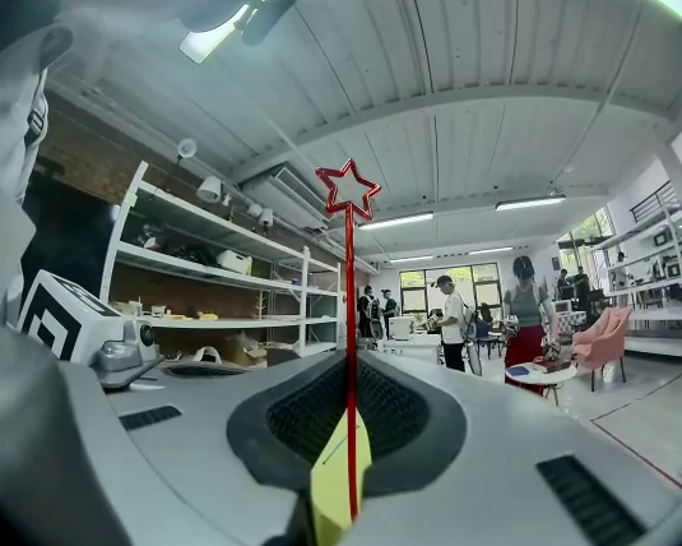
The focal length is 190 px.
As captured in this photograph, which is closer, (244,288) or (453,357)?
(453,357)

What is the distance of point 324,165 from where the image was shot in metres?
2.319

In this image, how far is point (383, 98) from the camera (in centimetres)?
135.0

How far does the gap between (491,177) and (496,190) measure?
0.432m

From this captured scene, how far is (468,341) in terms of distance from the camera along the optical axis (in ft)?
6.471

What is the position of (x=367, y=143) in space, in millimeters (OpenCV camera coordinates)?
(300, -1500, 1925)

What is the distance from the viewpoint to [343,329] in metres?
3.713

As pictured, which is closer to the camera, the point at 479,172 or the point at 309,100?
the point at 309,100

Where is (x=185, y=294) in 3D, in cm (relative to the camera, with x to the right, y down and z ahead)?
(-169.0, 26.1, 180.1)

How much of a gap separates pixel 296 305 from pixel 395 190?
2.632 m

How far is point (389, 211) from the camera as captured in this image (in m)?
3.435

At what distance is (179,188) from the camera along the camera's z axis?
1740mm

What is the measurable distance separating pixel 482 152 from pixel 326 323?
12.101 feet

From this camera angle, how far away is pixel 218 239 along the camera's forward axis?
199.0 cm

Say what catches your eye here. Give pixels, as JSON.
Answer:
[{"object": "red star stick", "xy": [351, 309]}]

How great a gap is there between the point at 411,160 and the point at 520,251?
5653mm

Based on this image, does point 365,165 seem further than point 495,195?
No

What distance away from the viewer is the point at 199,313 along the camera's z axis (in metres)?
1.539
